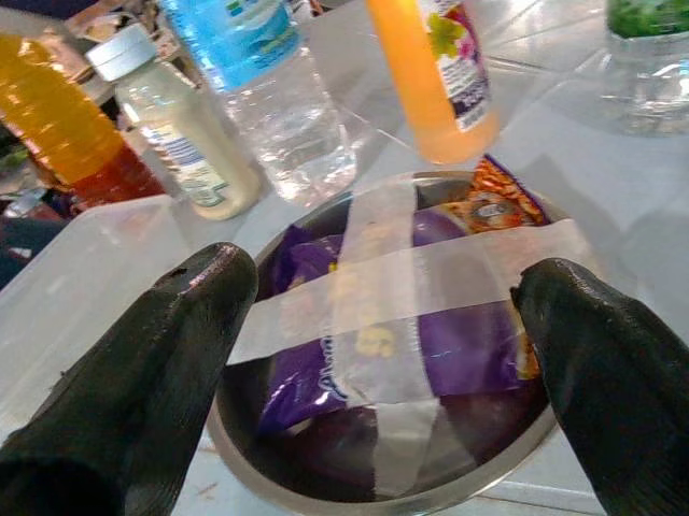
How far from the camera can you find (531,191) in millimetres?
182

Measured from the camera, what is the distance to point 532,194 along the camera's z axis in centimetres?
18.0

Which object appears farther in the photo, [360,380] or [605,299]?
[360,380]

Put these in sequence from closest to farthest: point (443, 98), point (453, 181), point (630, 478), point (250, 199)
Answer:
point (630, 478), point (453, 181), point (443, 98), point (250, 199)

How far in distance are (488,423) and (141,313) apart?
0.382ft

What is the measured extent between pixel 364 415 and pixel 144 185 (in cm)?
32.4

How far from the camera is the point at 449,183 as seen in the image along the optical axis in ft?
0.70

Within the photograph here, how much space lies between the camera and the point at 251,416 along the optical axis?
173 millimetres

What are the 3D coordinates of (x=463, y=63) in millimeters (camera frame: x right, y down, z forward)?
(70, -113, 256)

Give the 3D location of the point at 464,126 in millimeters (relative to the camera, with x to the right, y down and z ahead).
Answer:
(79, -84, 284)

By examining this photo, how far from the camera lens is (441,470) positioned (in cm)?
13.9

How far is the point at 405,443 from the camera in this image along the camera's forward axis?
0.15 metres

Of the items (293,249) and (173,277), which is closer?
(173,277)

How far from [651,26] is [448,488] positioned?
247mm

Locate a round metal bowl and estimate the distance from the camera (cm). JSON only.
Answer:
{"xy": [269, 450], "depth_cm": 16.1}

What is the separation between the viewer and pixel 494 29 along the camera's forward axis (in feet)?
1.40

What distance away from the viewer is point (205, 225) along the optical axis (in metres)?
0.37
